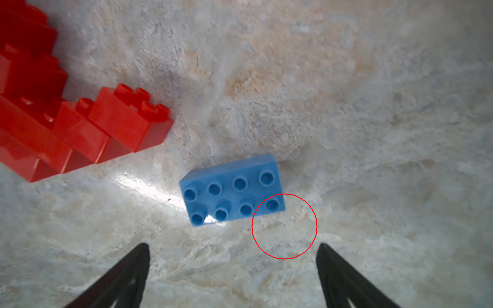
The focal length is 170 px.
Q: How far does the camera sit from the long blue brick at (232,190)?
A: 11.0cm.
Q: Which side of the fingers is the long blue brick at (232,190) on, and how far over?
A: Left: 0.3cm.
